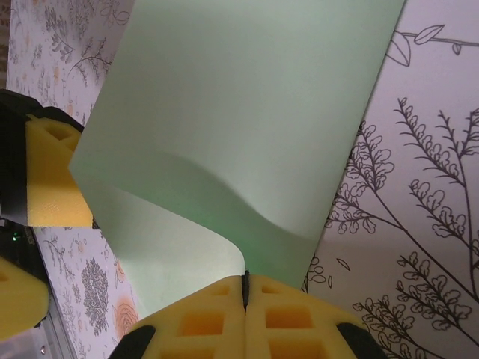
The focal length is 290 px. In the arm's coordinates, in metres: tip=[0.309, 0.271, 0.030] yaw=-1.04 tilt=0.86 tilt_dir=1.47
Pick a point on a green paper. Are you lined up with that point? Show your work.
Green paper: pixel (230, 108)
Where the gripper would land if lowered vertically: (271, 279)
Gap right in the picture ~ -0.009 m
Gap up in the picture ~ 0.062 m
Picture right, in the arm's axes = (cos(yaw), sin(yaw)) = (cos(-1.04), sin(-1.04)) = (0.506, -0.862)
Picture up, in the arm's axes = (-sin(yaw), cos(yaw)) = (0.862, 0.506)
Move = gap right * picture right + gap up * picture up = -0.009 * (0.506, -0.862) + 0.062 * (0.862, 0.506) = (0.049, 0.039) m
New position = tip + move = (0.309, 0.271) + (0.049, 0.039) = (0.358, 0.310) m
Length of the move = sqrt(0.049**2 + 0.039**2) = 0.063 m
Lined up (within 0.02 m)? 0.063 >= 0.02, so no
